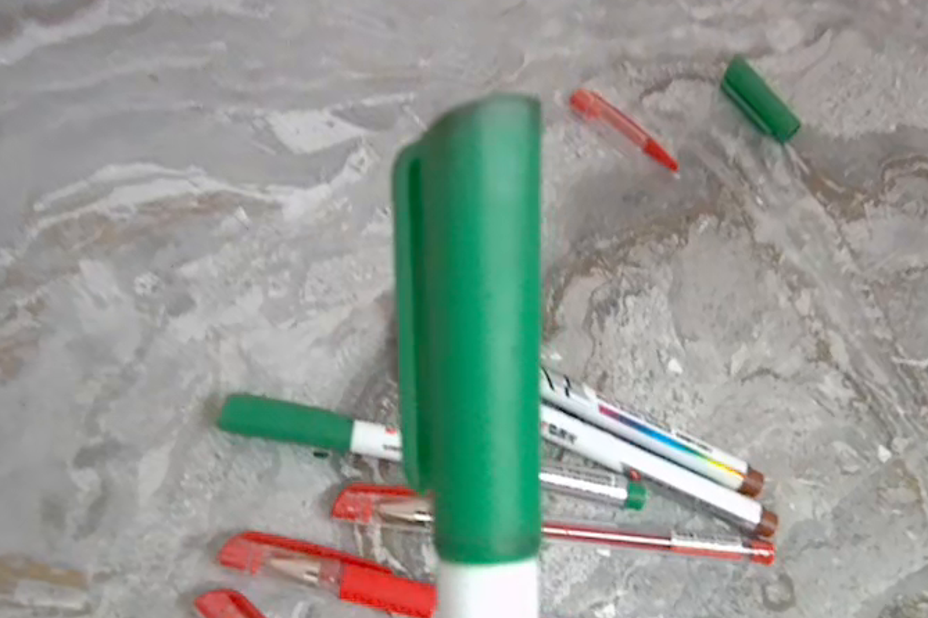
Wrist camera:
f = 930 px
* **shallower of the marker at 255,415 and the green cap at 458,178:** the green cap
